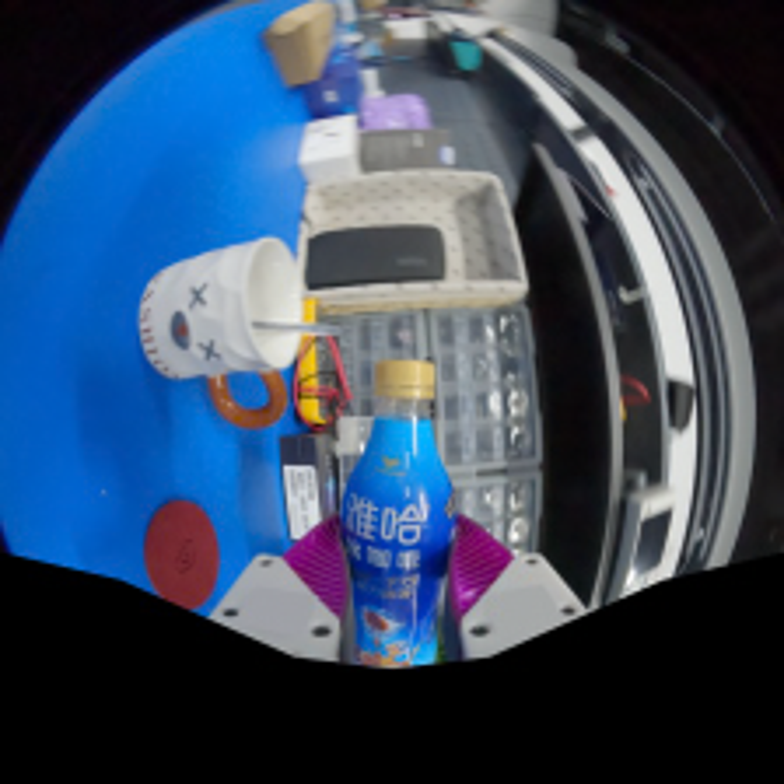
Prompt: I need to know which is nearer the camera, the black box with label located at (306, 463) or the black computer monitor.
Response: The black box with label is the nearer one.

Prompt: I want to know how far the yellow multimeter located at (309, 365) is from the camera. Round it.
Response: Its depth is about 41 centimeters.

